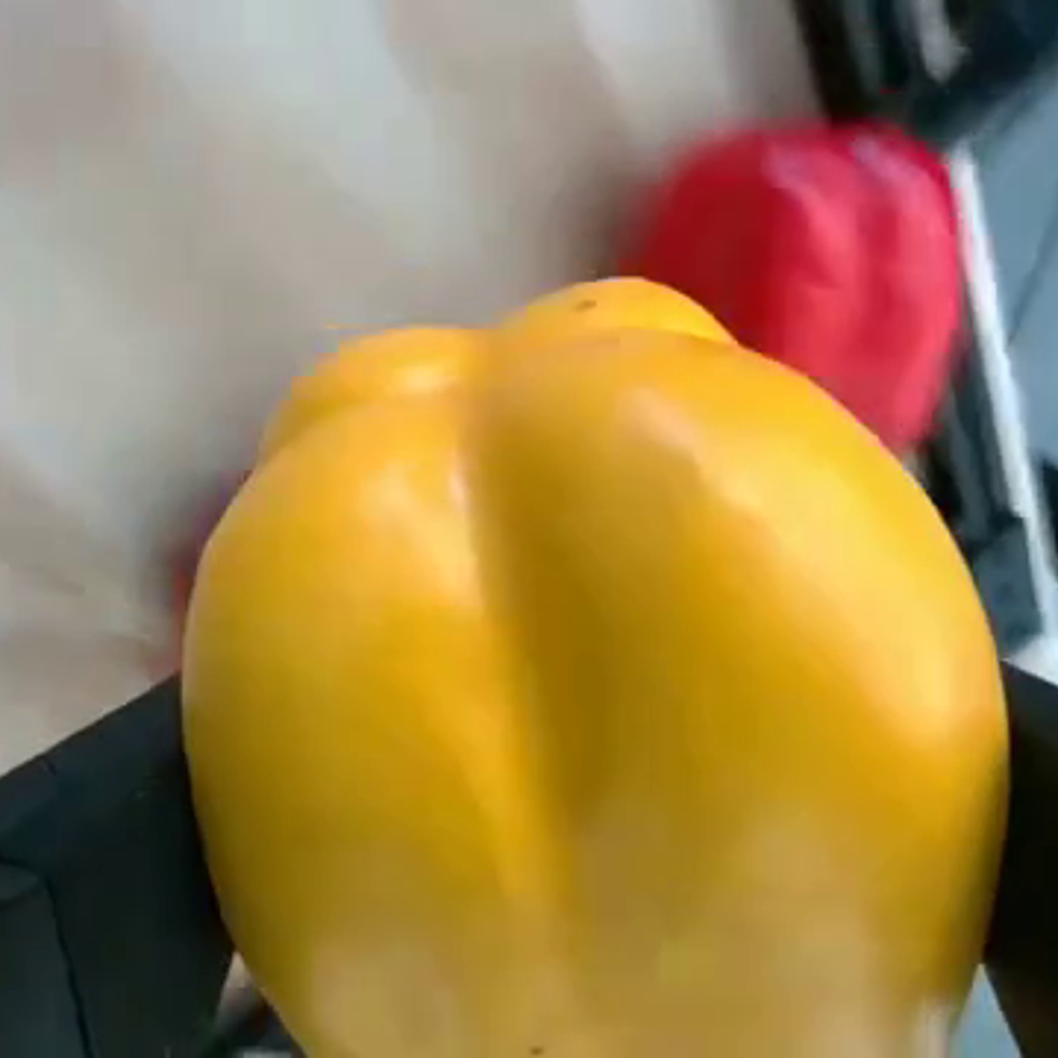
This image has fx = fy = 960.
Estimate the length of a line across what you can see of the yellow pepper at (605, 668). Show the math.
True size: about 6.6 cm
Edge pixels: (186, 668), (997, 668)
Size in the image = 997 - 186 = 811 px
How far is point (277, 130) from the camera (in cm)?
20.7
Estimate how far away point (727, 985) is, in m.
0.075
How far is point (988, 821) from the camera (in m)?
0.077
